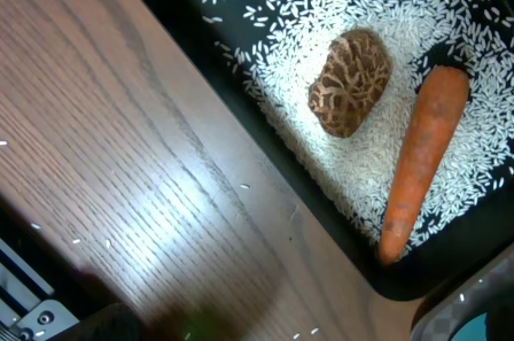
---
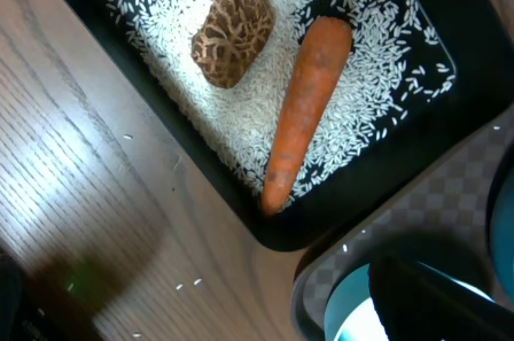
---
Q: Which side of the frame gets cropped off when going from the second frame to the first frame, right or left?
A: right
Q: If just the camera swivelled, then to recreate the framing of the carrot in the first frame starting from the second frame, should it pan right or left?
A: left
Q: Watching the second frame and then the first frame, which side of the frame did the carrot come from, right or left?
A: left
